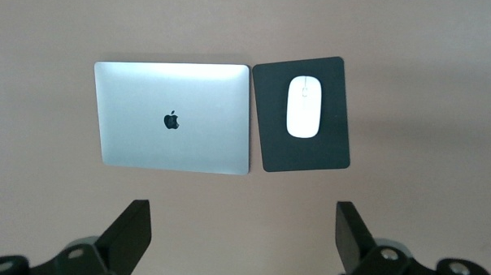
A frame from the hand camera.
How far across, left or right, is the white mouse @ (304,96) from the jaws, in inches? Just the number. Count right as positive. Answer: 3.3
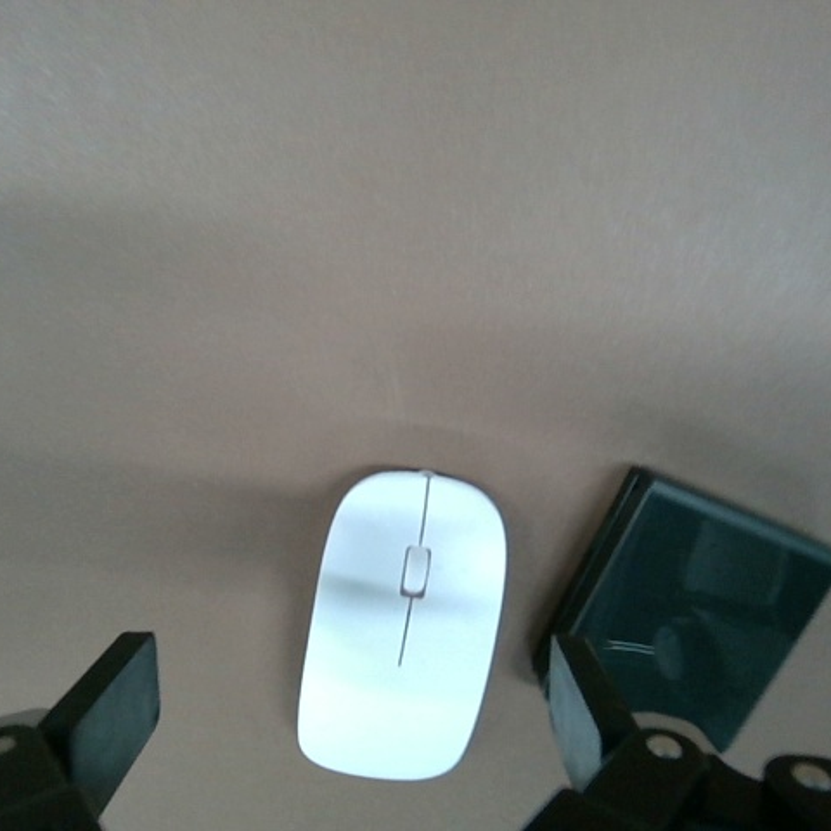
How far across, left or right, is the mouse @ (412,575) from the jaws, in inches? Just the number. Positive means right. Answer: 0.6
